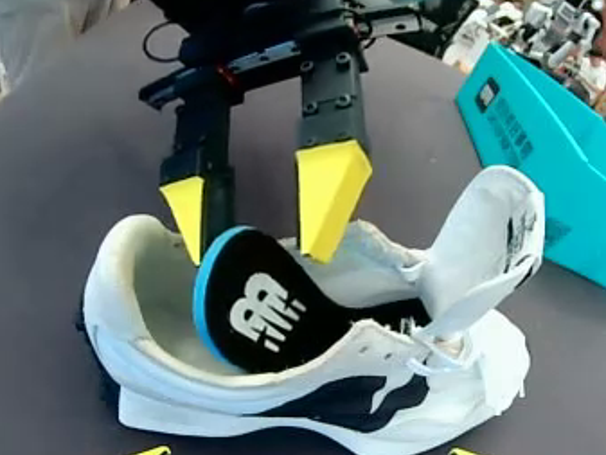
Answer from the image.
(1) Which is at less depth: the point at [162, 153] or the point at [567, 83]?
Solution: the point at [162, 153]
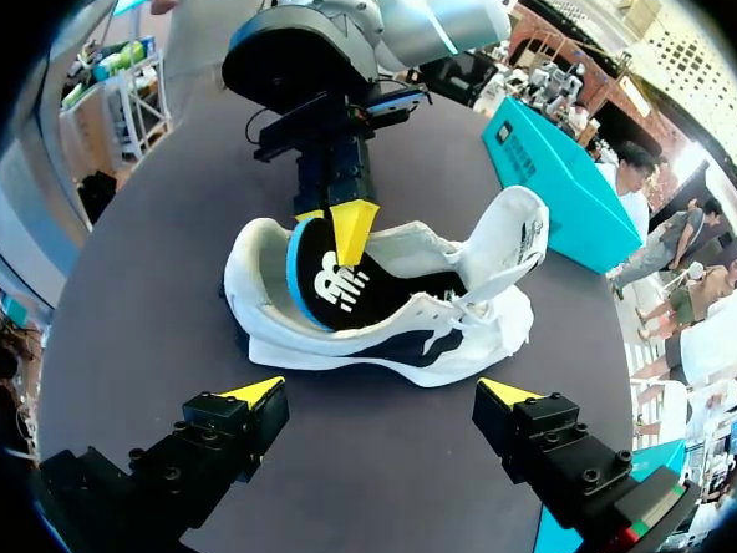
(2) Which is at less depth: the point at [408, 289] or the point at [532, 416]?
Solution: the point at [532, 416]
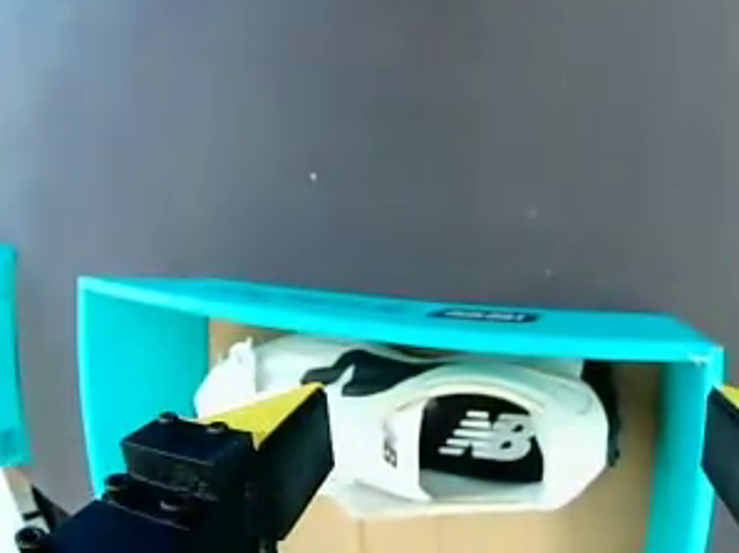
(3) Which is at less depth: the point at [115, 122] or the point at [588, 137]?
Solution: the point at [588, 137]
